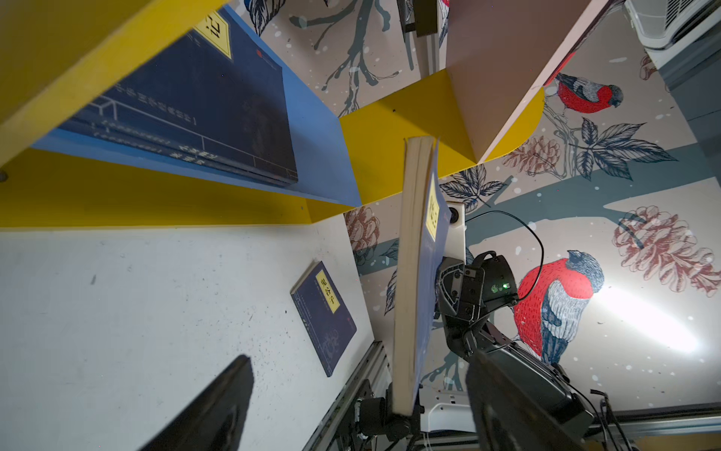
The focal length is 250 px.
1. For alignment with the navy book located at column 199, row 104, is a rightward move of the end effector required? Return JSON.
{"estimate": false}
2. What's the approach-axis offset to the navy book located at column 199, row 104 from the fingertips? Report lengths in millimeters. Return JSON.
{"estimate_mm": 126}
